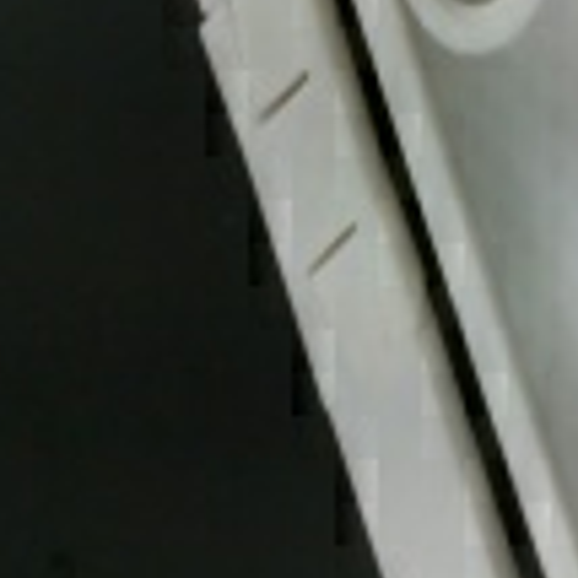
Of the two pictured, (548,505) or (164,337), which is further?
(164,337)

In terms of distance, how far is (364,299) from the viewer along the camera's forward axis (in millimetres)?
170

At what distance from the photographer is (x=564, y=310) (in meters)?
0.19

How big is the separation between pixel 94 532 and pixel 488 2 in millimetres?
121

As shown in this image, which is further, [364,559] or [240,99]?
[364,559]

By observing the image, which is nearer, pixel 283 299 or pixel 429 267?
pixel 429 267

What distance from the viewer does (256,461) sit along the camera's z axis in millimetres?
208

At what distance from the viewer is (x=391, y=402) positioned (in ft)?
0.56

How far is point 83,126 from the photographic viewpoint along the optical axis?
20.9cm

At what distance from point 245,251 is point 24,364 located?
0.06m

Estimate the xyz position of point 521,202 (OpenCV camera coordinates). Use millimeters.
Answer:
(52, -11, 188)

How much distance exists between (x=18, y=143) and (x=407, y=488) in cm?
10.6

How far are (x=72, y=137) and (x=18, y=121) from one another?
0.01m

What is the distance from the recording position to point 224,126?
7.94 inches

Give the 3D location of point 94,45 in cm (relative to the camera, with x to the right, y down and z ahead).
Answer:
(-4.6, -3.2, 20.7)

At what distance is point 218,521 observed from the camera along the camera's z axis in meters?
0.21

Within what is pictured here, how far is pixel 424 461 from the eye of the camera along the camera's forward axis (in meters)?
0.17

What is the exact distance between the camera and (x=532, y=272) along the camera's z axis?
18.8 cm

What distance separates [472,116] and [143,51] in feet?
0.26

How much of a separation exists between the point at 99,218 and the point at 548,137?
106 mm

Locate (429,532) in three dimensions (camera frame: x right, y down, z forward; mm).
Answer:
(28, 28, 171)
